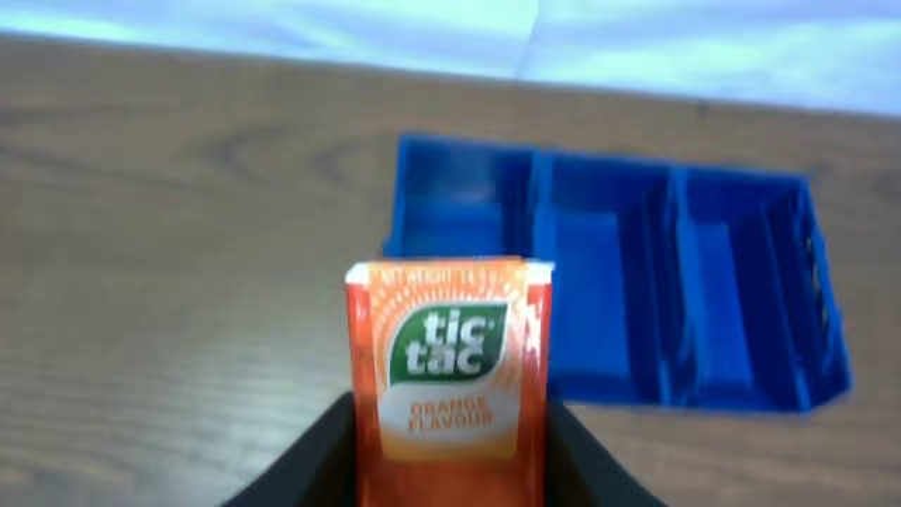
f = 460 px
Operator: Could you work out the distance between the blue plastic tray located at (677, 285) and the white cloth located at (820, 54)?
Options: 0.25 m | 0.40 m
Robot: 0.25 m
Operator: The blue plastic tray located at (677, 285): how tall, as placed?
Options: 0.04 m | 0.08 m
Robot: 0.08 m
